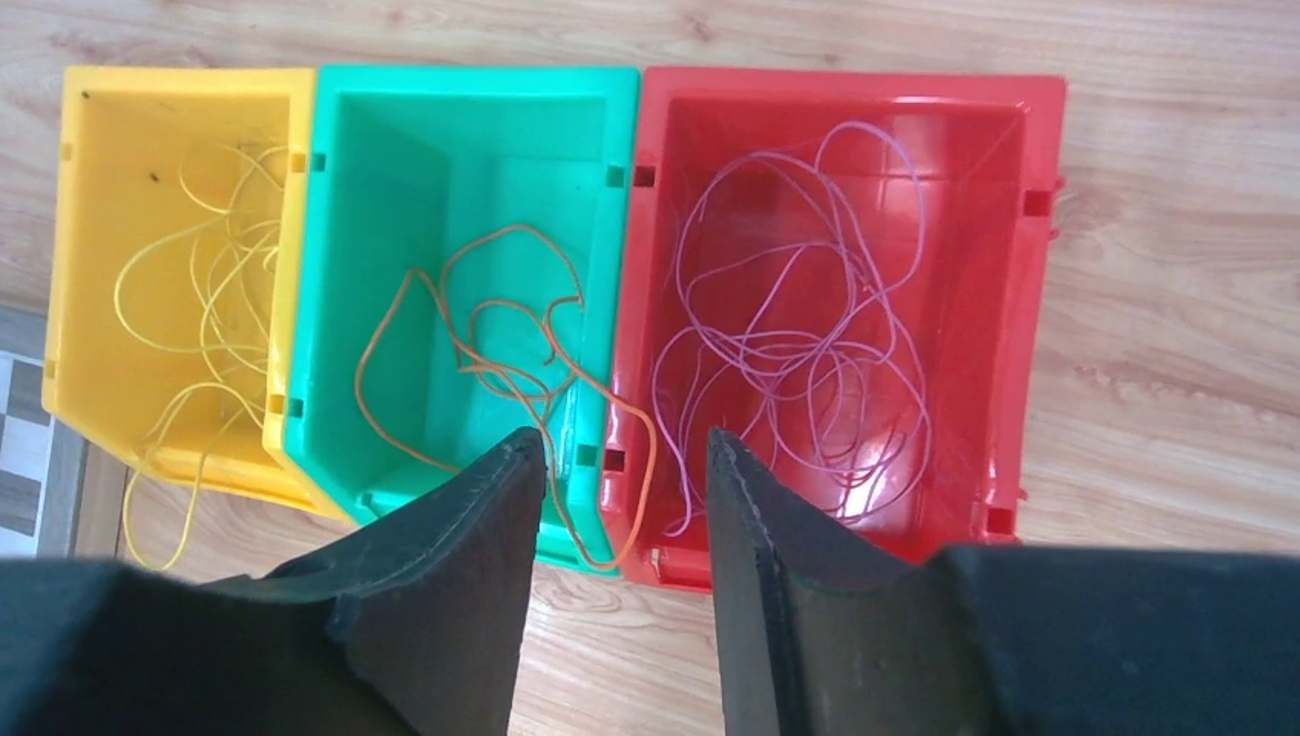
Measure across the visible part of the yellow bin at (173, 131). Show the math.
Actual size ≈ 17.4 cm
Edges: (193, 479), (197, 71)
Size in the image = sqrt((197 - 193)^2 + (479 - 71)^2) = 408 px
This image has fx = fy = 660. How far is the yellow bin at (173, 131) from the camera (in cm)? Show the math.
Depth = focal length * actual size / size in the image = 660 * 17.4 / 408 = 28.1 cm
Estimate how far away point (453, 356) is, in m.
0.30
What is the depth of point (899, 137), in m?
0.21
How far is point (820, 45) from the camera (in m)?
0.27
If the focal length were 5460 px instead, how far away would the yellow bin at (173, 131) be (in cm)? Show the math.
Depth = focal length * actual size / size in the image = 5460 * 17.4 / 408 = 232.9 cm
